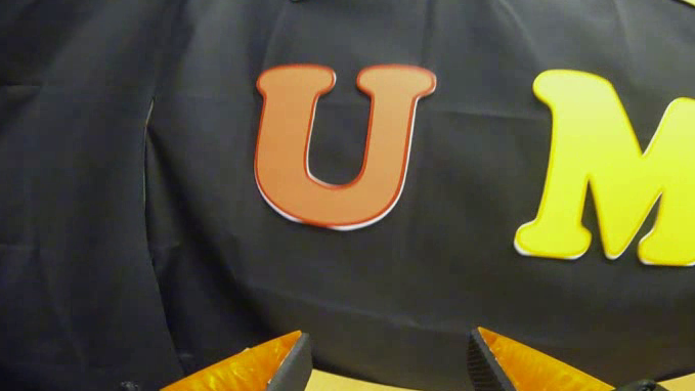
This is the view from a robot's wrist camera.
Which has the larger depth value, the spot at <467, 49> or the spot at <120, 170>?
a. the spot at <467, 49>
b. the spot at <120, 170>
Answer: b
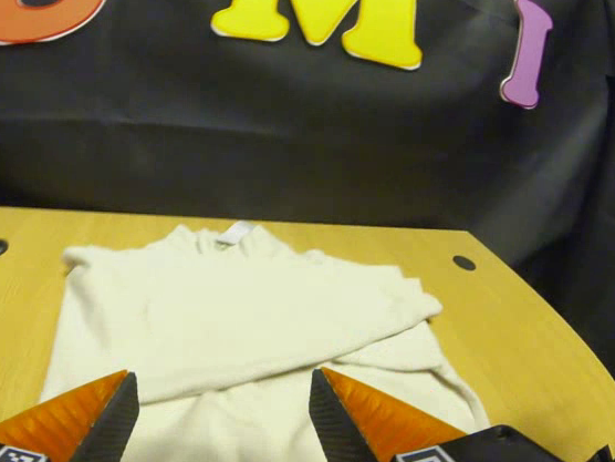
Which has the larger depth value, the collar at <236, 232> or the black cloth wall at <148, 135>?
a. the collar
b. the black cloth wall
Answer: a
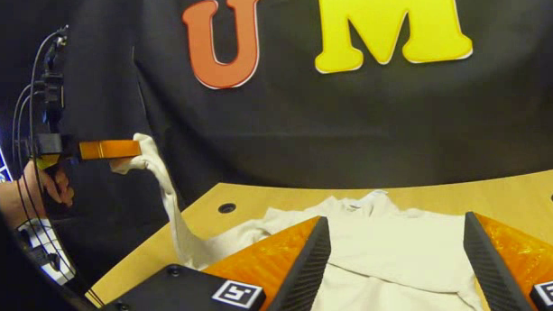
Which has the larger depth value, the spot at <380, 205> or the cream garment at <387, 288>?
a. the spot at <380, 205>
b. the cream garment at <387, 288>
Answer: a
